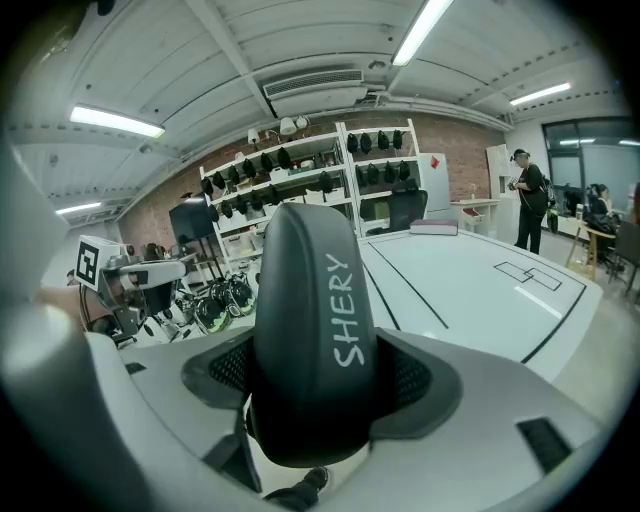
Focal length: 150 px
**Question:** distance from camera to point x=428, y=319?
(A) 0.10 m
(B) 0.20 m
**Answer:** (B) 0.20 m

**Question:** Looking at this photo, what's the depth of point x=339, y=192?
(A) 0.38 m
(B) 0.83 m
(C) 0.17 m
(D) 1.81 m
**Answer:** (D) 1.81 m

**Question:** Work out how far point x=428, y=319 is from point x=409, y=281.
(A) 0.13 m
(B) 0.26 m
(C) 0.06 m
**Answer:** (A) 0.13 m

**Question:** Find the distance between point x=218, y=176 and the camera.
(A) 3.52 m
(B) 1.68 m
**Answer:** (B) 1.68 m

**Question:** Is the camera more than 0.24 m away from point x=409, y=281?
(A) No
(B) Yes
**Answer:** (B) Yes

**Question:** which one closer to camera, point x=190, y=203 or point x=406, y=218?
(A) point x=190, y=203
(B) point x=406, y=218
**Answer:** (B) point x=406, y=218

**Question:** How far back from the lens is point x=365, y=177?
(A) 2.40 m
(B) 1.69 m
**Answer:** (B) 1.69 m

